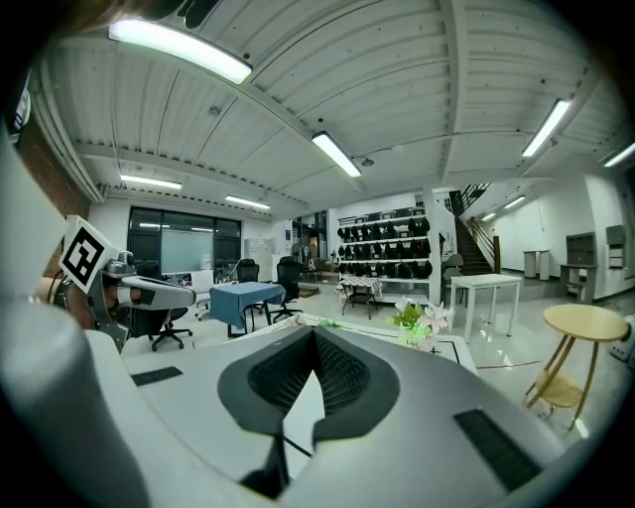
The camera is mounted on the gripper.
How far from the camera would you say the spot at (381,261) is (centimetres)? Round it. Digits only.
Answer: 302
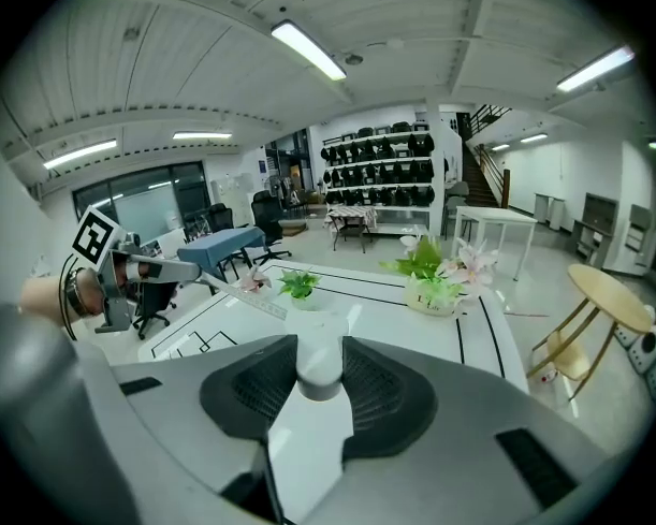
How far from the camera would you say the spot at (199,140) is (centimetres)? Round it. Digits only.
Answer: 272
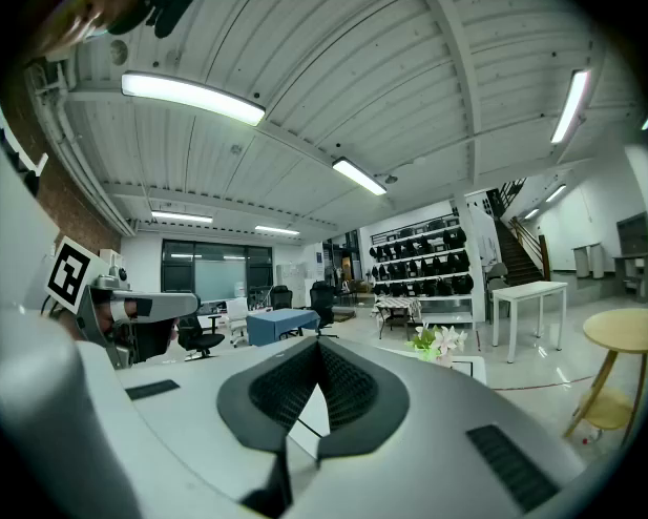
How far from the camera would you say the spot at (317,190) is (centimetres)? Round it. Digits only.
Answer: 296
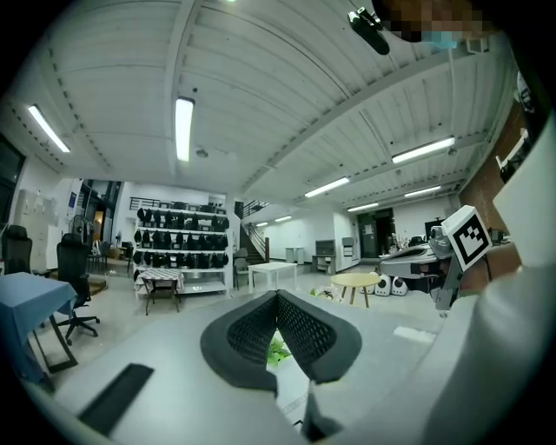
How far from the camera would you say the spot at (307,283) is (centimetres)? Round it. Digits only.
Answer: 362
